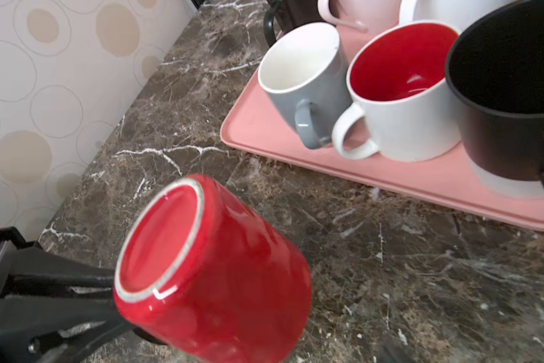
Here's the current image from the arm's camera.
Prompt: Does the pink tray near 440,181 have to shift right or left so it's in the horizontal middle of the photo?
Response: left

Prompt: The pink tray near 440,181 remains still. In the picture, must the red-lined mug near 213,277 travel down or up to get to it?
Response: up

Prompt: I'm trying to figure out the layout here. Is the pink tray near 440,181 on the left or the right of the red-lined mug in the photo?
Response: right

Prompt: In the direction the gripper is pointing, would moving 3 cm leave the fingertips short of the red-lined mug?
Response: yes

